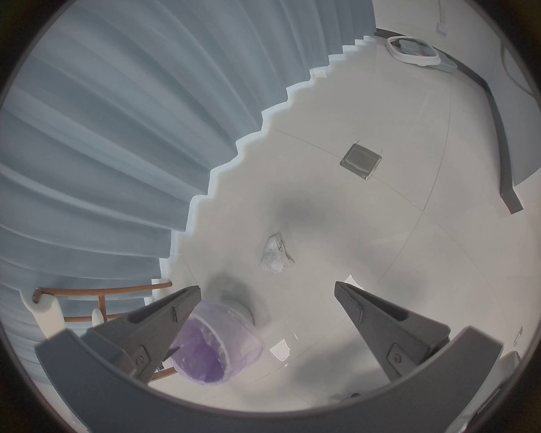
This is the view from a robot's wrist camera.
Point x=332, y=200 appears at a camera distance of 0.465 m.
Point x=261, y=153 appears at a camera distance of 0.626 m.
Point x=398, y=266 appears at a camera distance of 0.336 m.
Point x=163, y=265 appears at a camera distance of 0.717 m.
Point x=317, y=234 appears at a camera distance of 0.461 m.
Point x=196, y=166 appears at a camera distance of 0.596 m.
